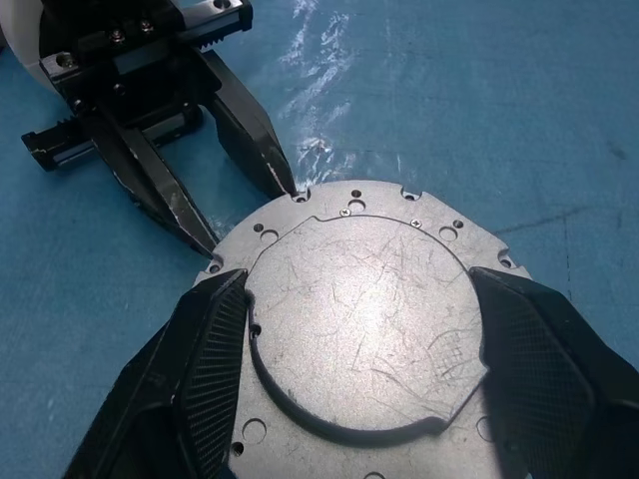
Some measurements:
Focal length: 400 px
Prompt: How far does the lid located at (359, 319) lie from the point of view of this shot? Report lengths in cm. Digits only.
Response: 9.3

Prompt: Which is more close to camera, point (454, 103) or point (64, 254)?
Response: point (64, 254)

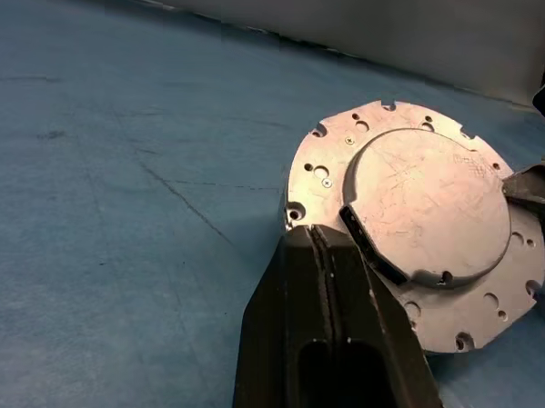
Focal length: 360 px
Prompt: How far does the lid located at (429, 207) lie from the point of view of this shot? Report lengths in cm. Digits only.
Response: 11.6

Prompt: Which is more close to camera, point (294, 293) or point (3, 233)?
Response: point (294, 293)

